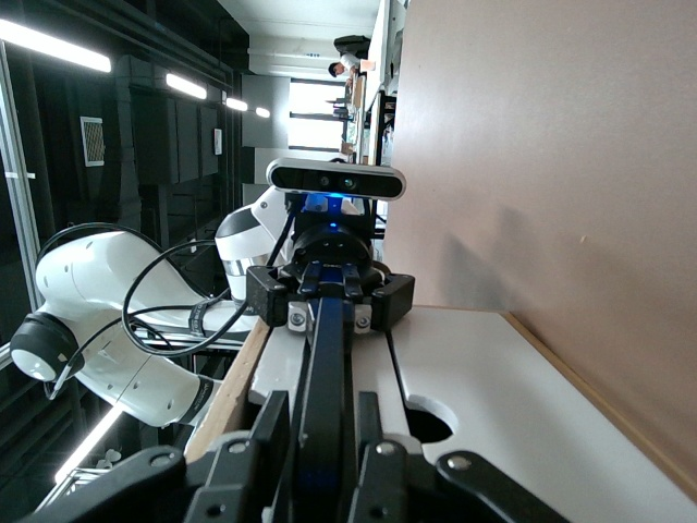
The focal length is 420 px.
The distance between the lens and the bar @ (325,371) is 0.162 meters.
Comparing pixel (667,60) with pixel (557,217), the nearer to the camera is pixel (667,60).
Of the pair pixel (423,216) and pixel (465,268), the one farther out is pixel (423,216).
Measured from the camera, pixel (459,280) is 0.523 meters away.
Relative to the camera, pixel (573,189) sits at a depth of 0.280 meters.
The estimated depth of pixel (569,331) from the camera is 0.274 meters.
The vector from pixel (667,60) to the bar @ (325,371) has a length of 0.220 meters.
